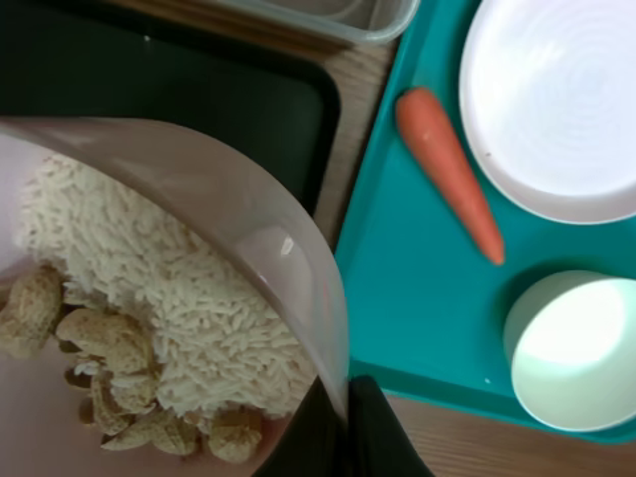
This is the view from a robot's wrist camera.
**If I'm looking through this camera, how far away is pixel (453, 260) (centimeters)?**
The z-distance from the camera to pixel (453, 260) is 31.2 centimeters.

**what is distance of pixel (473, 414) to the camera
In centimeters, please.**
Relative to the camera, pixel (473, 414) sits at a depth of 35.4 centimeters.

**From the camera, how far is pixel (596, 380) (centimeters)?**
The camera sees pixel (596, 380) at a depth of 32.1 centimeters.

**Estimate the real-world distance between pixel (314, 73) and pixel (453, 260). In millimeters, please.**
Taking depth into account, pixel (314, 73) and pixel (453, 260) are 163 millimeters apart.

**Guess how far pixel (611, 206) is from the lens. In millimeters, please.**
The depth of pixel (611, 206) is 284 millimeters.

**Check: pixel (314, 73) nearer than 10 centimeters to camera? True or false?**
false

